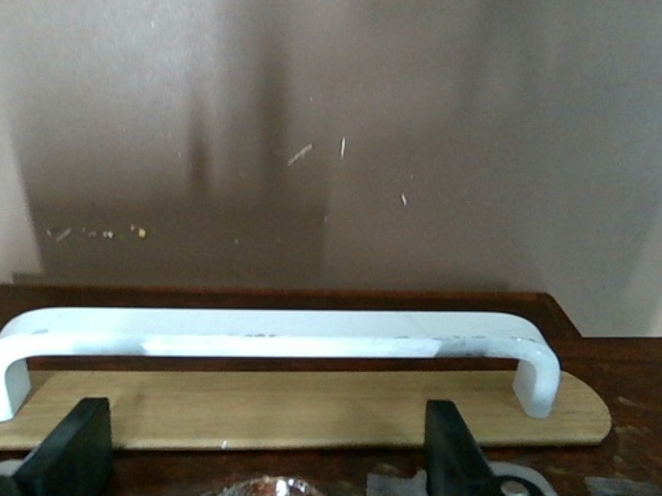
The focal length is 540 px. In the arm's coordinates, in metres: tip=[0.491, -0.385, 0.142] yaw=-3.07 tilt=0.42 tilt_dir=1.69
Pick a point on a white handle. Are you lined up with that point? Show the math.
White handle: at (273, 336)
Going straight down, the gripper lands at: (270, 414)
Offset right in the image ≈ 0.002 m
Offset up in the image ≈ 0.028 m
Image right, in the arm's axes = (cos(yaw), sin(yaw)) = (cos(-3.07), sin(-3.07)) = (-0.997, -0.072)
Image up, in the arm's axes = (-sin(yaw), cos(yaw)) = (0.072, -0.997)
Move = offset right × image right + offset up × image up = 0.002 × (-0.997, -0.072) + 0.028 × (0.072, -0.997) = (0.000, -0.028) m
Goal = tip + move = (0.491, -0.385) + (0.000, -0.028) = (0.491, -0.413) m
Distance to move = √(0.000² + (-0.028)²) = 0.028 m
Lined up (within 0.02 m)? 0.028 ≥ 0.02, so no
